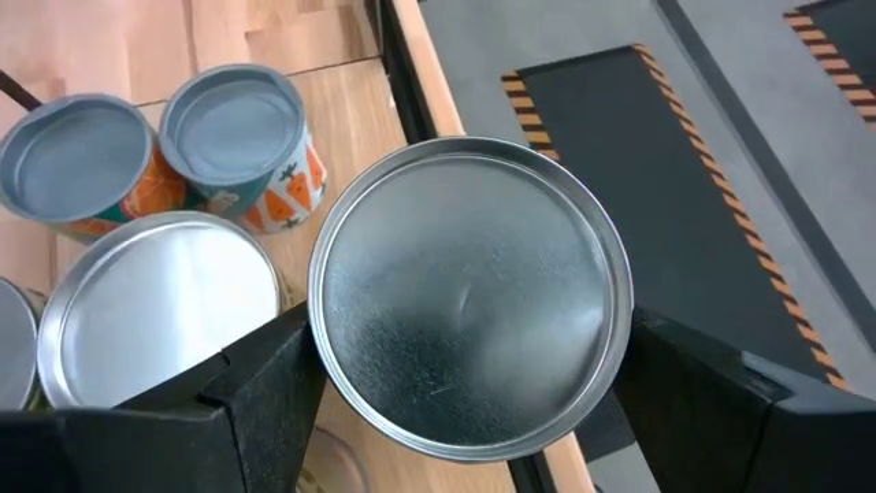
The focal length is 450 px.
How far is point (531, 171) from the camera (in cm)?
9.7
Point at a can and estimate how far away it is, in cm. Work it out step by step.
Pixel: (468, 293)
Edge pixels: (308, 299), (633, 299)
Span in the image = 633 − 308 = 325 px
Actual span ≈ 6.5 cm
Distance = focal length × actual span ÷ span in the image = 450 × 6.5 ÷ 325 = 9.0 cm
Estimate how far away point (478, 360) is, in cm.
8.6
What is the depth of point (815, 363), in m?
1.10
